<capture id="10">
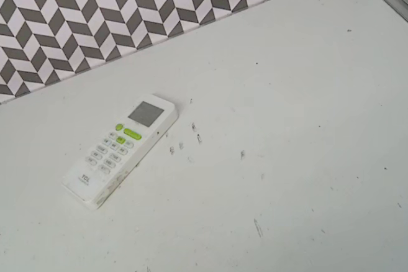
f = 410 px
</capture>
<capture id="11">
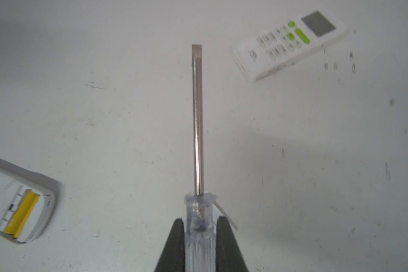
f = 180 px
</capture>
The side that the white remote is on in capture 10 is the left.
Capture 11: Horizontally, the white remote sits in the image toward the right.
